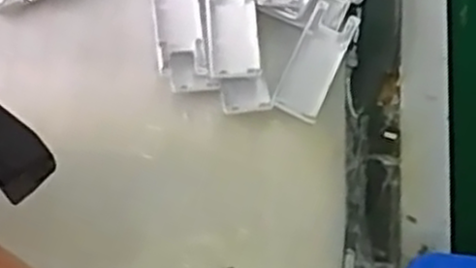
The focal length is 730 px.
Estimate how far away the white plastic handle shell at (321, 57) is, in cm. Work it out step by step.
Edges: (345, 0), (291, 115)
Physical size ≈ 10.6 cm
Size in pixels = √((345 - 291)² + (115 - 0)²) = 127 px
Depth = focal length · physical size / size in pixels = 730 · 10.6 / 127 = 60.9 cm
